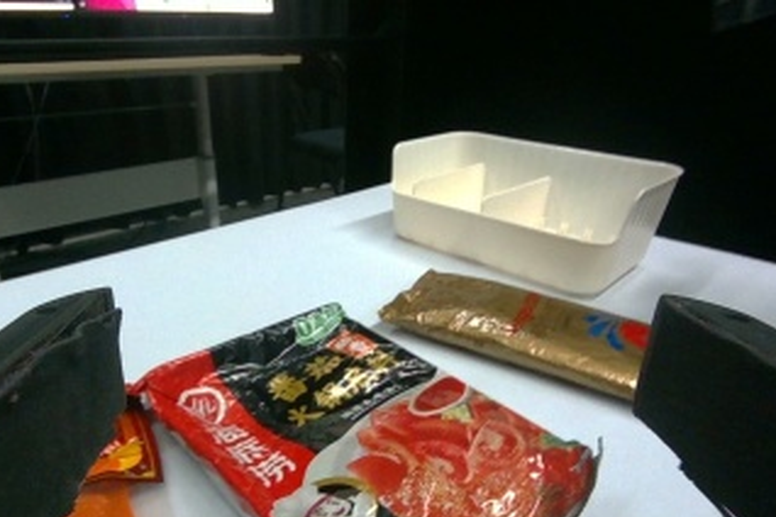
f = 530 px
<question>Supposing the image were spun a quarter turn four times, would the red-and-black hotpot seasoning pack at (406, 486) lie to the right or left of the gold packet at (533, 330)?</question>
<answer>left</answer>
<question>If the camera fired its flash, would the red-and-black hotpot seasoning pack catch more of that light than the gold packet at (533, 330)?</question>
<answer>yes</answer>
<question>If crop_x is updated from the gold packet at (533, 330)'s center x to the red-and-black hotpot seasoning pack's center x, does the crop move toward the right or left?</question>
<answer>left</answer>
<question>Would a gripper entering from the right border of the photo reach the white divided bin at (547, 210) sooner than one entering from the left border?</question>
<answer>yes</answer>
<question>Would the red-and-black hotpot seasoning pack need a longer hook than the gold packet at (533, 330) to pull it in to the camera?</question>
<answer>no</answer>
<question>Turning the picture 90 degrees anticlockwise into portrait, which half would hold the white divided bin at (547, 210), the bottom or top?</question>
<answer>top</answer>
